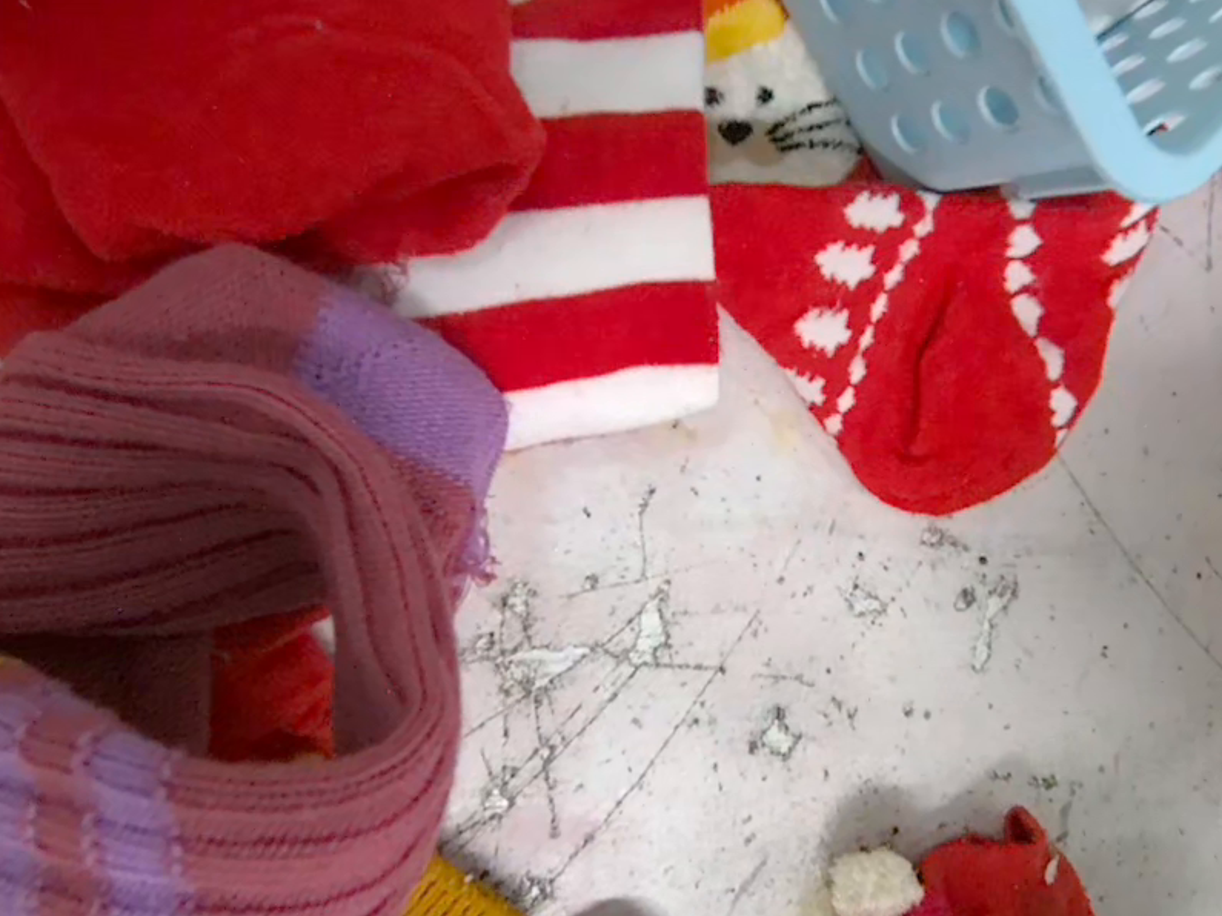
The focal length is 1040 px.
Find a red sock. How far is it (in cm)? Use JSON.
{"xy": [930, 305], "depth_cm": 24.0}
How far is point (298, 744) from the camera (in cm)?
20.3
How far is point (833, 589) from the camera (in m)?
0.260
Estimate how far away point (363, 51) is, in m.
0.156
